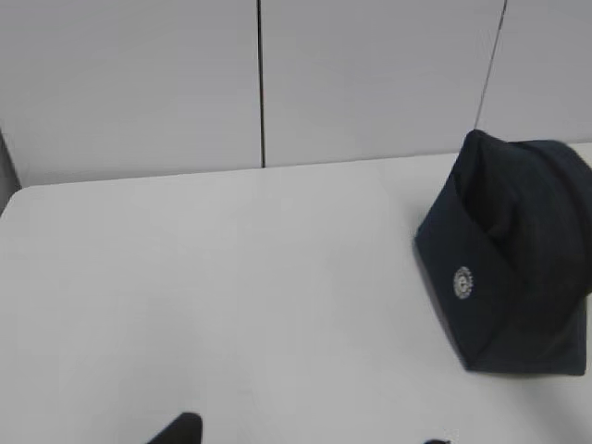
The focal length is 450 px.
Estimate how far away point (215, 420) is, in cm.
43.5
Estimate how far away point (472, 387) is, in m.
0.46
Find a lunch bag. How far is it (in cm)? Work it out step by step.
Pixel: (508, 259)
Opposite edges: (502, 141), (502, 374)
Span in pixels = 374 - 141 = 233 px
Real span ≈ 23.9 cm
Depth = focal length * real span / span in pixels = 450 * 23.9 / 233 = 46.2 cm
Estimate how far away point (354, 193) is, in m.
0.74
